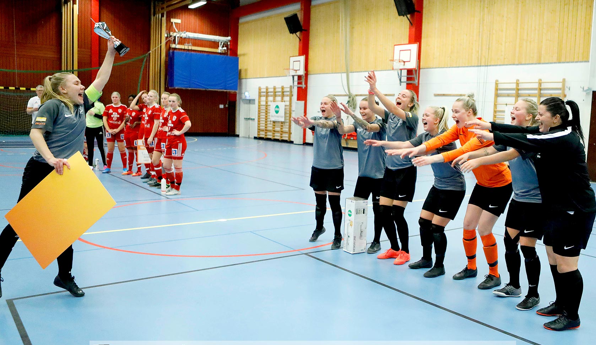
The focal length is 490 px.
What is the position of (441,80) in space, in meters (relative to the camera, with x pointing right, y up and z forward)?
(4.96, 3.18, 17.04)

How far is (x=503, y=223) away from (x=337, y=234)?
10.3 feet

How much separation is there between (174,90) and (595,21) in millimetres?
19765

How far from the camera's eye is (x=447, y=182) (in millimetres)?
4659

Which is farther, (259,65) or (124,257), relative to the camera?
(259,65)

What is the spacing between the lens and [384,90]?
19.3 m

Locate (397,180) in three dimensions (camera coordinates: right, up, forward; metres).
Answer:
(1.04, -0.08, 5.13)

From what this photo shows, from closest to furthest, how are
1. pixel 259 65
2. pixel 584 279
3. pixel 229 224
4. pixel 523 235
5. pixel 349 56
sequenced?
pixel 523 235 → pixel 584 279 → pixel 229 224 → pixel 349 56 → pixel 259 65

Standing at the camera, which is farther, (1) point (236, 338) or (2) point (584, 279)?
(2) point (584, 279)

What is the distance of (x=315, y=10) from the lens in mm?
22379

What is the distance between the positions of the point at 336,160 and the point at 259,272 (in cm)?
175

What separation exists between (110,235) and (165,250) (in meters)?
1.00

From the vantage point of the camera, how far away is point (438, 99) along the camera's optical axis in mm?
17271

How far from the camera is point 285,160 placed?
15.7 m

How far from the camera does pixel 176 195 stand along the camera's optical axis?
8841 mm

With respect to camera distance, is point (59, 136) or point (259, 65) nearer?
point (59, 136)

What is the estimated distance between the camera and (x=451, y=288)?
14.6 feet

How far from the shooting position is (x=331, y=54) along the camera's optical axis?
849 inches

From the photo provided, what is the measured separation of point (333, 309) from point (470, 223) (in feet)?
5.23

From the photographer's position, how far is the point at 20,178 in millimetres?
10163

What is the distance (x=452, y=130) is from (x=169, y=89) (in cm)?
2327

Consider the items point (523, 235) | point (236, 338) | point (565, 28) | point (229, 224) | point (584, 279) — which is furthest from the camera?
point (565, 28)

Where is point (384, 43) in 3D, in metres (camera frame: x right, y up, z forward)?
(3.36, 5.00, 19.05)
